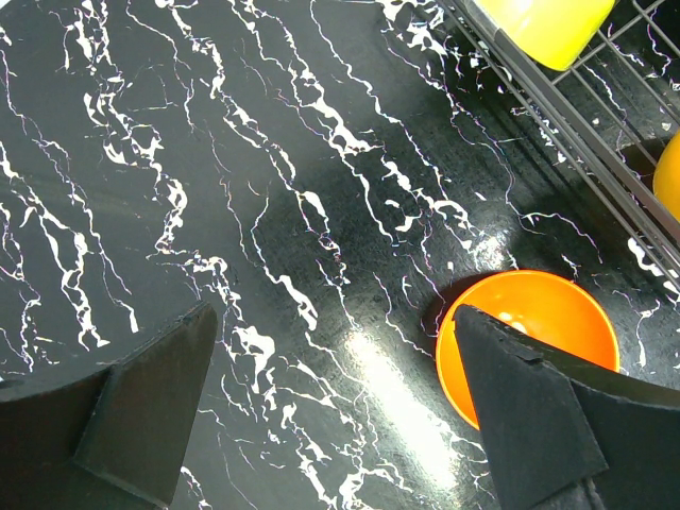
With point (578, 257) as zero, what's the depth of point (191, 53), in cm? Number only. 5
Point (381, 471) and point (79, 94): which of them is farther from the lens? point (79, 94)
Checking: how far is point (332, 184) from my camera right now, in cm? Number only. 35
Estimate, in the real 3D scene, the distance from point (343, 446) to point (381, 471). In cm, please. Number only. 4
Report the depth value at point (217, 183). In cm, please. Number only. 36
